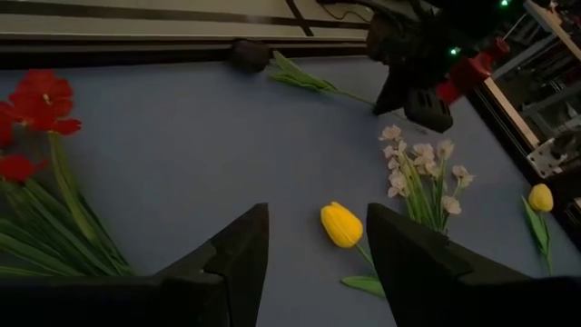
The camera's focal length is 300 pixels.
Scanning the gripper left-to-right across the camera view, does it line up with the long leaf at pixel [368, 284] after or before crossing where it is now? After
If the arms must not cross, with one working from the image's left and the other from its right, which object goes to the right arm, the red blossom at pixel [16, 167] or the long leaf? The long leaf
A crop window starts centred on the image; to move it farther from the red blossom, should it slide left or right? Right
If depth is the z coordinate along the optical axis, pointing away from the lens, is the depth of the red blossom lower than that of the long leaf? Yes
